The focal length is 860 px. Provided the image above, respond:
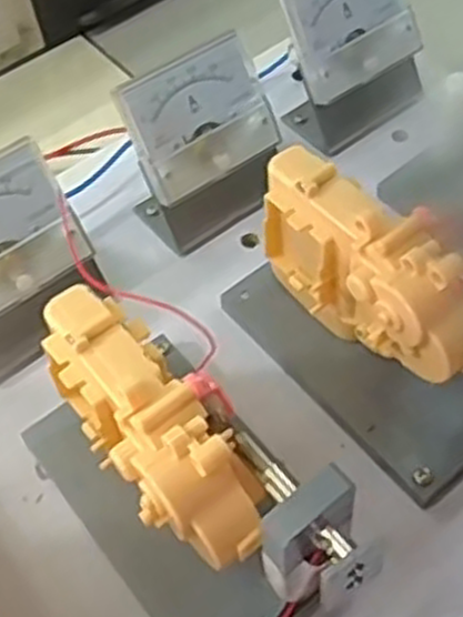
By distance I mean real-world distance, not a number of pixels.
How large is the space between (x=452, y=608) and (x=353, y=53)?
248 millimetres

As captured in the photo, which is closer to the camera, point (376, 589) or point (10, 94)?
point (376, 589)

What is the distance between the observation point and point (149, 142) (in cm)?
36.1

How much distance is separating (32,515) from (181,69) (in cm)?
19.1

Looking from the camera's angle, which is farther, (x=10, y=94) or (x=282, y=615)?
(x=10, y=94)

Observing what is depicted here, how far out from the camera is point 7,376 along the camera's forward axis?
0.364 meters

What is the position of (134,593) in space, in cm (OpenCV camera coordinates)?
(-3.4, 9.8, 30.8)

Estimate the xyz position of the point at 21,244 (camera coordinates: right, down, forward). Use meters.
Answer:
(-0.084, -0.026, 0.344)

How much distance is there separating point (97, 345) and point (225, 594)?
0.098m

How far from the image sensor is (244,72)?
373mm

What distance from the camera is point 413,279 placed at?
28.7cm

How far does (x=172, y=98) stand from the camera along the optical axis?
364 mm

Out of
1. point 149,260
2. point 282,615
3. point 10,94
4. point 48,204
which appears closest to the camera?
point 282,615

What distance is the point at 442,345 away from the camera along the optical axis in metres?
0.291

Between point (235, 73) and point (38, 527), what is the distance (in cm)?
20.4

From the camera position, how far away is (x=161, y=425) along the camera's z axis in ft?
0.852

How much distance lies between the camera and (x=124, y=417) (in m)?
0.267

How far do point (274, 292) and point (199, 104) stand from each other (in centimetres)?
8.9

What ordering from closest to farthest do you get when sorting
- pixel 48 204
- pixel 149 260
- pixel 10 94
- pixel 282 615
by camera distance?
pixel 282 615, pixel 48 204, pixel 149 260, pixel 10 94

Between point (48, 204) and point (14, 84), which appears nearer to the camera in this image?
point (48, 204)

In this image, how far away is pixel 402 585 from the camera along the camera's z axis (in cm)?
30.7

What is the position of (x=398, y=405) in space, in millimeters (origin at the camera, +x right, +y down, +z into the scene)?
(65, 37, 336)

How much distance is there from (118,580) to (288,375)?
0.104m
